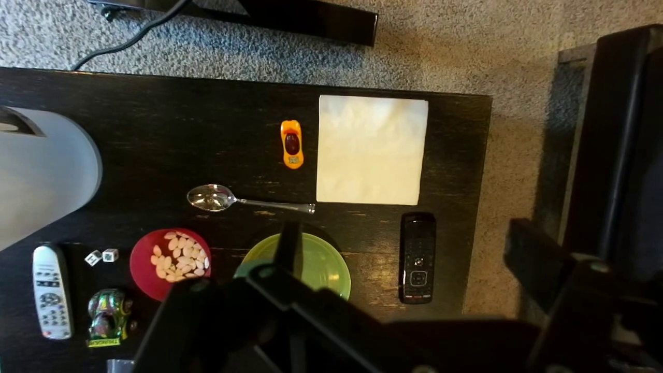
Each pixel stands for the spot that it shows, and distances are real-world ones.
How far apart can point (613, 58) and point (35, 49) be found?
1.338 m

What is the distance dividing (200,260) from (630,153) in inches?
33.15

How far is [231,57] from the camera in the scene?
0.980 meters

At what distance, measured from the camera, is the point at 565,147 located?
1016mm

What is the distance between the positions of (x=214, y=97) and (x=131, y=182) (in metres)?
0.190

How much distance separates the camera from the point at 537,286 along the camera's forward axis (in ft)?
0.444

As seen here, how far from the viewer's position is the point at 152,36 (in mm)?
960

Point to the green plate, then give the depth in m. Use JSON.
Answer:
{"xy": [327, 264], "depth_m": 0.630}

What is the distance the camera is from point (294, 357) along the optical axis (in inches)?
3.86

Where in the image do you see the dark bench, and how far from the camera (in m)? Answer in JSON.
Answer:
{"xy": [206, 134], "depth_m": 0.580}

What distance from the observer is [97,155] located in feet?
1.918

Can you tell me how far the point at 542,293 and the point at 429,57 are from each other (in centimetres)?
91.8

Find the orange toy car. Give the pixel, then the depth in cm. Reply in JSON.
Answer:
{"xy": [292, 144], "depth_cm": 58.3}

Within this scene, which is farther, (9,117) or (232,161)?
(232,161)

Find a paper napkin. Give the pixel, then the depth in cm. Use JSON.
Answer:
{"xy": [372, 149], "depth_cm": 59.5}

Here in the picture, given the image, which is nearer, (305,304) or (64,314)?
(305,304)

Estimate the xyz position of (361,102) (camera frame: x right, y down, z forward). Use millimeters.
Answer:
(41, -132, 577)

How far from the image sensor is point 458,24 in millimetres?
940

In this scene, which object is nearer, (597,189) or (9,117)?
(9,117)

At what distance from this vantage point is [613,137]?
0.789m

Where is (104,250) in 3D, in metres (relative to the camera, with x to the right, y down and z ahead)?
(-0.373, 0.100, 0.619)
